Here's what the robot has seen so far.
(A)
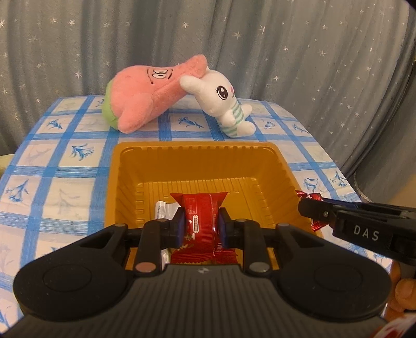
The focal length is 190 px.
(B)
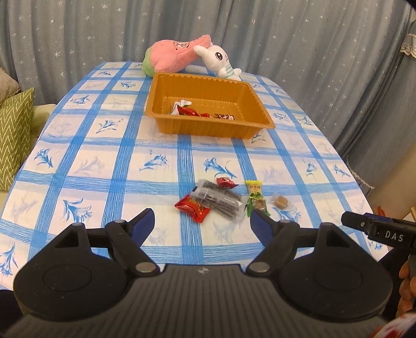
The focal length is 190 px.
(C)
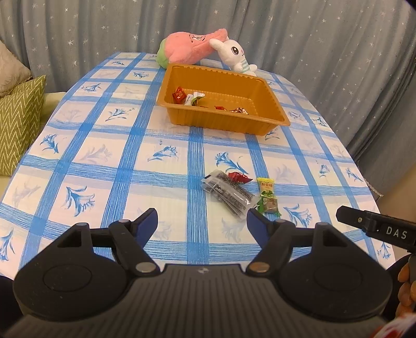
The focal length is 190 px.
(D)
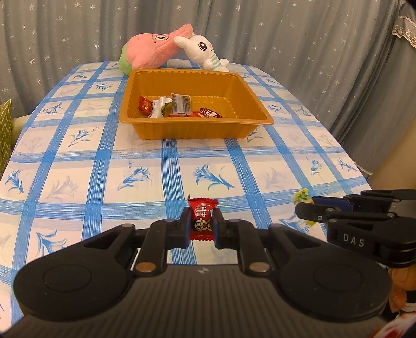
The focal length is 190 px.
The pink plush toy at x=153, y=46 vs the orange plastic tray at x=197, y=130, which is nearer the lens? Should be the orange plastic tray.
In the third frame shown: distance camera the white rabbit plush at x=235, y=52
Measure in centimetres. Somewhere near 52.6 centimetres.
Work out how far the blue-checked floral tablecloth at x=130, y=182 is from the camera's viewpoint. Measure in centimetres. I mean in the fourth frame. Roughly 27.2 centimetres from the viewpoint.
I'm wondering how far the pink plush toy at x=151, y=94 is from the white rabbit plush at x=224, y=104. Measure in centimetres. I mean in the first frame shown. Best guess: 14.3 centimetres.
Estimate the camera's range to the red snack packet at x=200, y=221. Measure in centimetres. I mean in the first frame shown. About 13.8 centimetres.
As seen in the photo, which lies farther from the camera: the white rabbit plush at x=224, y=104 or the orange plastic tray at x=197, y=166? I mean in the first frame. The white rabbit plush lies farther out.
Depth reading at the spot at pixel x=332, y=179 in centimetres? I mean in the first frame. Approximately 40.1 centimetres.
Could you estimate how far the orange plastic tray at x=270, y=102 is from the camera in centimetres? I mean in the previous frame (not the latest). The orange plastic tray at x=270, y=102 sits about 43.5 centimetres away.
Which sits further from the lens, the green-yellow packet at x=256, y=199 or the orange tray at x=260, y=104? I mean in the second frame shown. The orange tray, I'd say.
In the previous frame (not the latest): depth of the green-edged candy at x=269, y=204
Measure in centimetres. About 28.4 centimetres from the camera.
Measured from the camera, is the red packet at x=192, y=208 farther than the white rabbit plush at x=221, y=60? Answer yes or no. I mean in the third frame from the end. No.
